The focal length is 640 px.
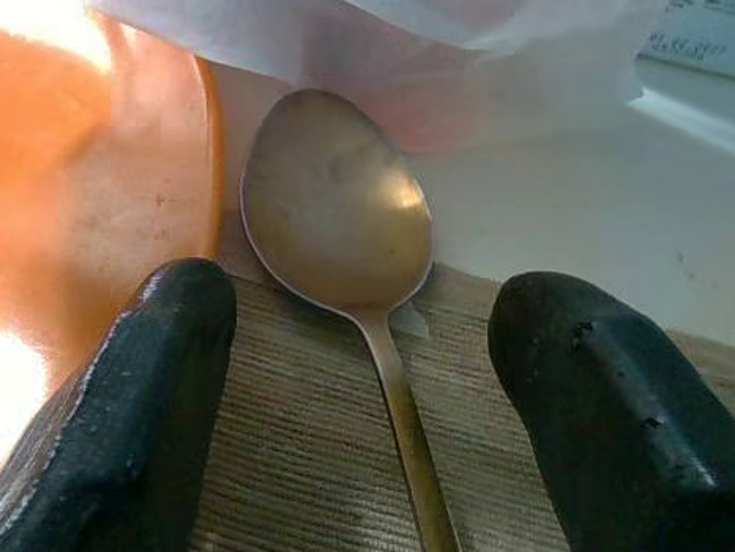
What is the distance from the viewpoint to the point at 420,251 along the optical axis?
137mm

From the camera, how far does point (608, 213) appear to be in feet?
0.53

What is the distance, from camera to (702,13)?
0.20 meters

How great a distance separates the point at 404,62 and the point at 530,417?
7.3 centimetres

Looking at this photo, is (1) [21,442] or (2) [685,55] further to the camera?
(2) [685,55]

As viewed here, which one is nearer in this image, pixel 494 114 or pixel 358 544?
pixel 358 544

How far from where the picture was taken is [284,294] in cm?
12.4

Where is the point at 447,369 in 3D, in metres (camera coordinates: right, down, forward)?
(0.014, 0.017, 0.121)

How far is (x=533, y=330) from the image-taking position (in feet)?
0.31

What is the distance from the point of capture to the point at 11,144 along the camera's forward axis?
0.448 ft

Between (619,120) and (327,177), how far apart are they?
10.2 cm

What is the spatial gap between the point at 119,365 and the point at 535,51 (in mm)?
100

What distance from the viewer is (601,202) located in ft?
0.54

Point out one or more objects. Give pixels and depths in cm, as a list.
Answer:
- metal spoon [350,245]: 13.2 cm

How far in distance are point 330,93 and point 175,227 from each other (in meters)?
0.05

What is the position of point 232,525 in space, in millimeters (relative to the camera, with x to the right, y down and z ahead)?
(-21, 38, 97)

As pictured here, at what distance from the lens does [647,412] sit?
0.218 feet

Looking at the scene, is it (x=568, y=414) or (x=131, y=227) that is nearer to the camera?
(x=568, y=414)
